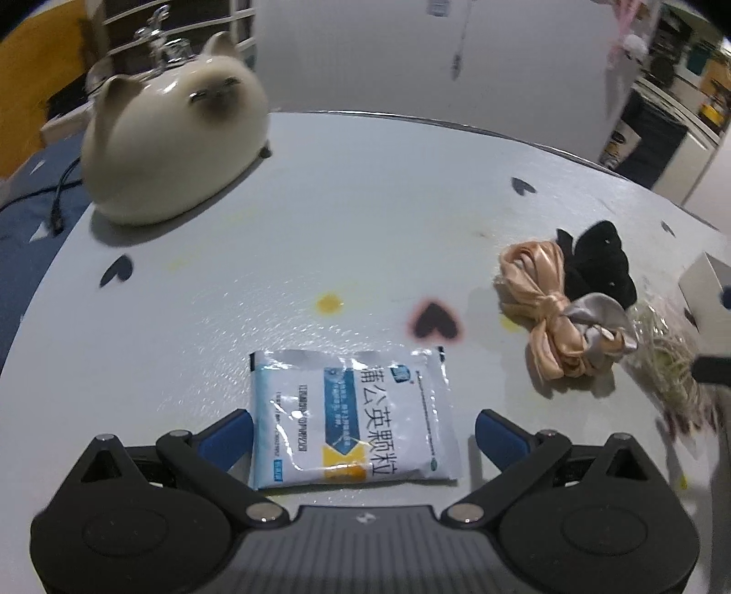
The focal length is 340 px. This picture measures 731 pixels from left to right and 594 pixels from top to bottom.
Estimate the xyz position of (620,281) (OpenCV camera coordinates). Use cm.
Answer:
(17.9, -3.7, 18.7)

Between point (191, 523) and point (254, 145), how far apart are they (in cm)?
28.9

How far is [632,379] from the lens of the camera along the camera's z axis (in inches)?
7.43

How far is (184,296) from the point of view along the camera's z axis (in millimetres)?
192

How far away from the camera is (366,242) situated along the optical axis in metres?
0.227

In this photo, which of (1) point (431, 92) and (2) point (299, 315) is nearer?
(2) point (299, 315)

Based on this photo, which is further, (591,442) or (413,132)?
(413,132)

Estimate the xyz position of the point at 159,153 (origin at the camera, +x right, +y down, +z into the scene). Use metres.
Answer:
(-0.139, -0.122, 0.176)

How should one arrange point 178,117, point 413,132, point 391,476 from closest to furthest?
1. point 391,476
2. point 178,117
3. point 413,132

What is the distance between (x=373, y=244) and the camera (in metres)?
0.227

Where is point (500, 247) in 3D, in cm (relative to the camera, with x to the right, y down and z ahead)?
(10.4, -6.5, 23.8)

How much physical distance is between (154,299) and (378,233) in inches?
6.27

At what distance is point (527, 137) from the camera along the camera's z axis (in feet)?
2.898

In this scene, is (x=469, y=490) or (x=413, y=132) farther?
(x=413, y=132)

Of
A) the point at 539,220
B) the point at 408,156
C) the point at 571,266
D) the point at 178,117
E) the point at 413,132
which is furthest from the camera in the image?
the point at 413,132

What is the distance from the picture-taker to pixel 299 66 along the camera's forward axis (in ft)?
2.412

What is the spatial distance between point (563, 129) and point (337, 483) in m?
1.212

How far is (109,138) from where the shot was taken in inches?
6.04

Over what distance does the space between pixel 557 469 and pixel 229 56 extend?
34.2 centimetres

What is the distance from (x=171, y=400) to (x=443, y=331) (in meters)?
0.158

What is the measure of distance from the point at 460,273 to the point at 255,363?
0.467 ft

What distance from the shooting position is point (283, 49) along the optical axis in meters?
0.683

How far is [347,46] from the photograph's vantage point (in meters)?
0.688
